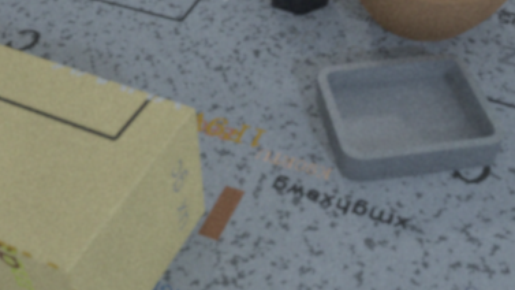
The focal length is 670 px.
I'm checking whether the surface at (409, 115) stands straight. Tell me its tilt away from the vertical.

90 degrees.

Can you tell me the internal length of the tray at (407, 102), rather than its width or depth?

6.5 centimeters.

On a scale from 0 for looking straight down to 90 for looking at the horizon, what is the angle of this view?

44 degrees.

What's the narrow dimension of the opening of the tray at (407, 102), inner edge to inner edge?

5.4 centimeters.

